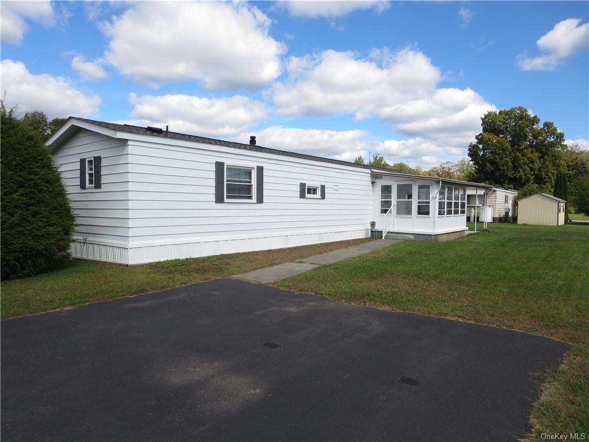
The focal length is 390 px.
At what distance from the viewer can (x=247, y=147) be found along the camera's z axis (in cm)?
1201

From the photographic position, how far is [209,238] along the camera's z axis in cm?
1103

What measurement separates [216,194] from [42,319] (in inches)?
251

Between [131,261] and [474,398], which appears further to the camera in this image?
[131,261]

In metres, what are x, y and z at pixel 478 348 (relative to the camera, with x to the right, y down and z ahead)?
(2.02, 1.39, 4.28)

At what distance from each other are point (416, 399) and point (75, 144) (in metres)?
11.1

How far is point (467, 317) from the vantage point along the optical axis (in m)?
5.38

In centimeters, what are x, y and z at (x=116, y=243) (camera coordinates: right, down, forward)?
(-434, 55, 953)

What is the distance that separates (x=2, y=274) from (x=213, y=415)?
6864mm

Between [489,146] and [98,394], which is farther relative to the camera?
[489,146]

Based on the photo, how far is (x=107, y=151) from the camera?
9.77m

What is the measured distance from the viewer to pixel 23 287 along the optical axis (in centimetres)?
700

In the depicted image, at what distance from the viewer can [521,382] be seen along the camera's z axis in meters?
3.48

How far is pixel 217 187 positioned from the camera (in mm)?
11141

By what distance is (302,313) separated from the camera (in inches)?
223

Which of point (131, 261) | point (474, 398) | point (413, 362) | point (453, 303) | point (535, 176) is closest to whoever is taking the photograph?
point (474, 398)

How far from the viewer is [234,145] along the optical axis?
11586 millimetres

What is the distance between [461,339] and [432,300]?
1708mm

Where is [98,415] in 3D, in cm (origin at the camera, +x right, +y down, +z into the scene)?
(-146, 145, 292)

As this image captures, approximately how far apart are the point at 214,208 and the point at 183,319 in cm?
608

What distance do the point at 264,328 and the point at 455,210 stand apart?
15.4m

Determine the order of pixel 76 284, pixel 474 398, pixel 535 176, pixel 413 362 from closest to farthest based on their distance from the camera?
pixel 474 398 → pixel 413 362 → pixel 76 284 → pixel 535 176

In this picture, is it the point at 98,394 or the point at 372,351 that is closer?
the point at 98,394
